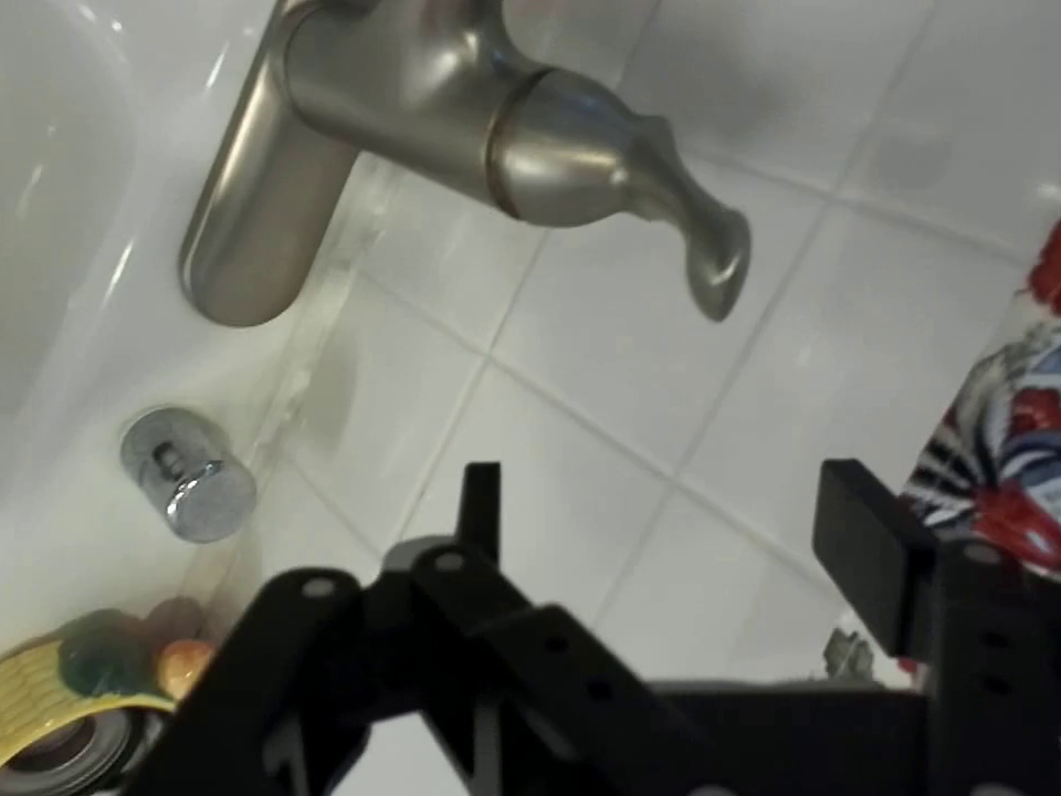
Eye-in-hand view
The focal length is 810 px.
Prompt: Tell me the distance from the camera to the short chrome cylinder. Give it in centimetres. Number only.
Response: 35.8

Prompt: Could you tell me how long the short chrome cylinder is in the real world? Give it in centimetres. Number only.
Response: 7.3

Prompt: Tell me how wide the short chrome cylinder is. Give it in centimetres. Number only.
Response: 4.2

